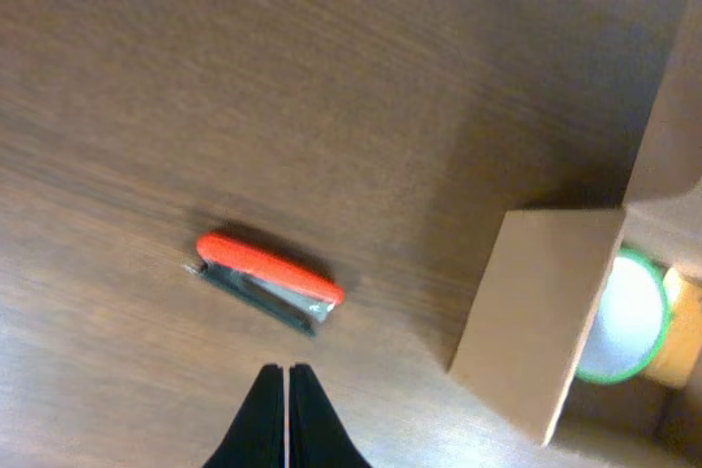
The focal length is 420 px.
Horizontally, the box @ <558, 245> is offset from the gripper to the right.
As far as I can tell, the box @ <558, 245> is 256 mm from the camera.
